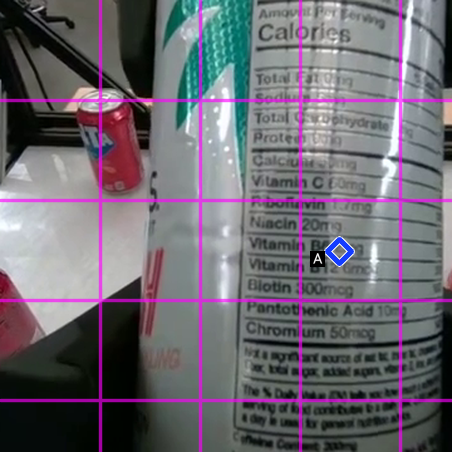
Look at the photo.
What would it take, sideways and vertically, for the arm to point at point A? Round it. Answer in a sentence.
The planar move that aligns the end effector with point A is 1 cm to the right and 3 cm up.
